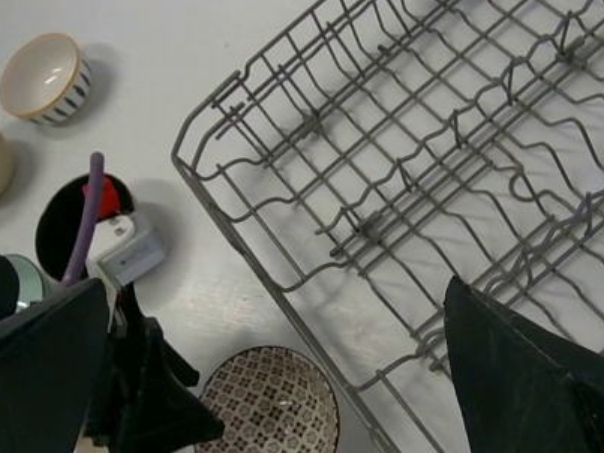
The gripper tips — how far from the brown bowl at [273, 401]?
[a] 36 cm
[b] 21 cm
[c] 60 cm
a

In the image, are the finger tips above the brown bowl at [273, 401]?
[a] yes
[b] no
a

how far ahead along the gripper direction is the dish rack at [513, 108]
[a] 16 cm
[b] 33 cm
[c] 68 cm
b

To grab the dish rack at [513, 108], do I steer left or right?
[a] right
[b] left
a

